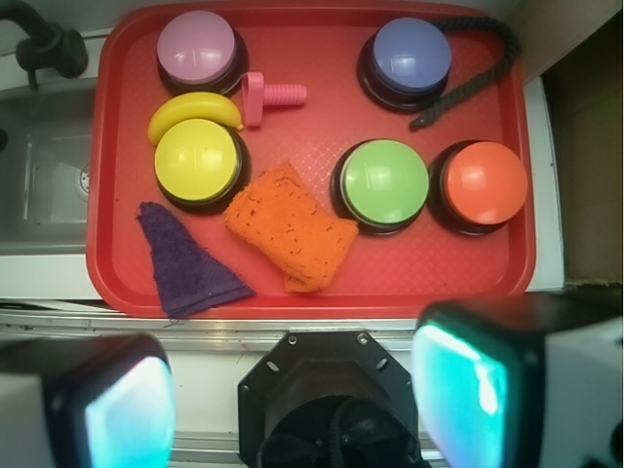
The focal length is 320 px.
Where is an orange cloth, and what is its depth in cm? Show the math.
Position in the image: (291, 225)
Endpoints: (248, 184), (337, 272)
Span in the image = sqrt((337 - 248)^2 + (272 - 184)^2) = 125 px
Real span ≈ 10.1 cm
Depth = focal length * real span / span in the image = 320 * 10.1 / 125 = 25.9 cm
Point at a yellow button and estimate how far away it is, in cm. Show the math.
Position in the image: (197, 161)
Endpoints: (198, 119), (198, 207)
Span in the image = 207 - 119 = 88 px
Real span ≈ 7.4 cm
Depth = focal length * real span / span in the image = 320 * 7.4 / 88 = 26.9 cm
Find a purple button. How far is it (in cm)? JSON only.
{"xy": [409, 56], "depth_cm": 27.9}
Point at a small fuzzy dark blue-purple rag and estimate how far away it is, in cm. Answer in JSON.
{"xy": [186, 262], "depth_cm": 27.5}
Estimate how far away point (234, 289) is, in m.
0.279
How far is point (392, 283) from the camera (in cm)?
29.3
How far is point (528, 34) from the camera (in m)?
0.288
